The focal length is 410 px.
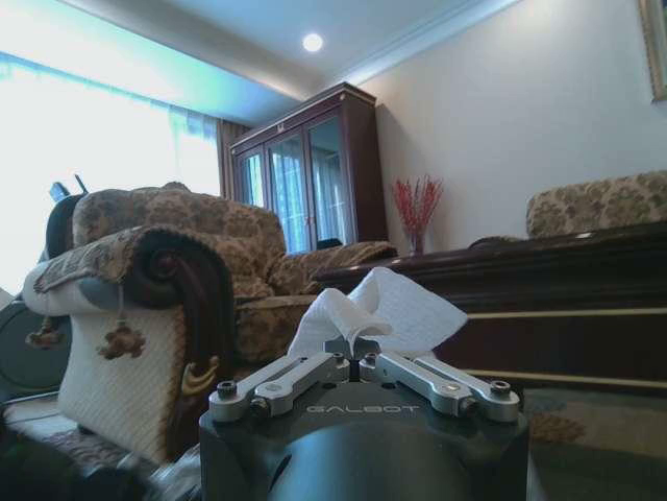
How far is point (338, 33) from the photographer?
3293 mm

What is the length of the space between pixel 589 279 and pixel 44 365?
2.603 m

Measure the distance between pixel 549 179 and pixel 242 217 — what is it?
192.3 centimetres

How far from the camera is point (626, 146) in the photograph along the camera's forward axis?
2292 millimetres

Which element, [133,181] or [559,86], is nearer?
[559,86]

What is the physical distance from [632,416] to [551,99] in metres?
2.021

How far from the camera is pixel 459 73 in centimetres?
300.4

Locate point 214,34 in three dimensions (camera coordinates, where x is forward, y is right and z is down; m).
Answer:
(3.160, -0.892, -1.710)

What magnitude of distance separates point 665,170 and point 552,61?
3.357 ft

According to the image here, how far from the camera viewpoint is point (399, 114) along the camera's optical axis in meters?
3.344

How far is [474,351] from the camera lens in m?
0.660

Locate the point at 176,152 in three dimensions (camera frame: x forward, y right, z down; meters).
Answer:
(3.887, -1.451, -0.967)

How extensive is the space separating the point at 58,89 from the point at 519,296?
148.52 inches

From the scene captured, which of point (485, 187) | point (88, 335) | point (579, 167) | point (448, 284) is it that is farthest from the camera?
point (485, 187)

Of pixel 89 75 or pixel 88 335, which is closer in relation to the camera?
pixel 88 335

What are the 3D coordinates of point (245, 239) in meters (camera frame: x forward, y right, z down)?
(1.951, -0.396, -0.069)

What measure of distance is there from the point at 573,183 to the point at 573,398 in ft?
4.815

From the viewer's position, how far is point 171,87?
11.504ft

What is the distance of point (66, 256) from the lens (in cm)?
123.6

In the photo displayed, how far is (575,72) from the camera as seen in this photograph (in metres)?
2.483

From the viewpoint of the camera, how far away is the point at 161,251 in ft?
3.352

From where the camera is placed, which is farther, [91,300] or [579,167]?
[579,167]

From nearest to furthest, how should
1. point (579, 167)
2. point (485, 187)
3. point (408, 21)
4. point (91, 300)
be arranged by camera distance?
1. point (91, 300)
2. point (579, 167)
3. point (485, 187)
4. point (408, 21)
